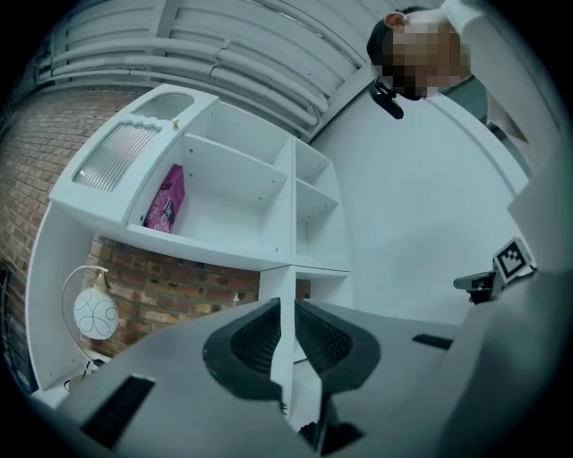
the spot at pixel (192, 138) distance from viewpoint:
0.319 meters
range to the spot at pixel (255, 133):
0.590 meters
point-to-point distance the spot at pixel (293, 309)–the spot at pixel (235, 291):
0.335 meters
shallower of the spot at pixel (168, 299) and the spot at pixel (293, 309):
the spot at pixel (293, 309)
